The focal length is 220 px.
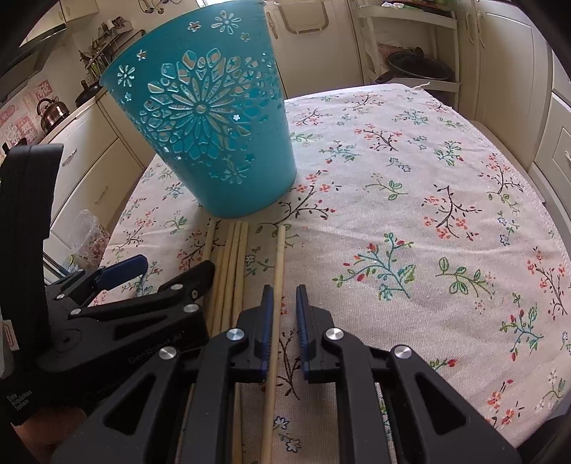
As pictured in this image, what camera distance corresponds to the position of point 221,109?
110 millimetres

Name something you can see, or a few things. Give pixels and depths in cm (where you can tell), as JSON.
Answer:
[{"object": "teal cut-out plastic basket", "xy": [214, 150], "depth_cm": 13.1}, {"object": "kettle", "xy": [54, 112]}, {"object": "flowered tablecloth", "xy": [410, 178], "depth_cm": 16.0}, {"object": "dark pan", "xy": [418, 68]}]

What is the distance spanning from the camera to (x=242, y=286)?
0.14 m

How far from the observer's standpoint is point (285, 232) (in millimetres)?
163

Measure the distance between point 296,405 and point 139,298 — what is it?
97 millimetres

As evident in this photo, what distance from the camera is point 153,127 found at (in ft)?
0.36

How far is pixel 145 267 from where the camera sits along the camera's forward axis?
0.18 meters

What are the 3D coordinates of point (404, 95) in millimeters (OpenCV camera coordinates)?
(190, -230, 258)

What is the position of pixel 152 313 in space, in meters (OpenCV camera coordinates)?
(-0.058, 0.032, 0.079)

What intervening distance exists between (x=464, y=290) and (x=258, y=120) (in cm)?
17.0

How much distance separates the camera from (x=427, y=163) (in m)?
0.17

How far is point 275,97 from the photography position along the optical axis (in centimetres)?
13.1

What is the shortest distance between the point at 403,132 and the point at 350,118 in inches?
2.92

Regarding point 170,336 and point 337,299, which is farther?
point 337,299

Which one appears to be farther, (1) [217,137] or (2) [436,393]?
(1) [217,137]

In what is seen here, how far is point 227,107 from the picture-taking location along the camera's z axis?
11.1 cm

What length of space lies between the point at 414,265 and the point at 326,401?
0.09m

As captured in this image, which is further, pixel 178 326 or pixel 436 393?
pixel 178 326
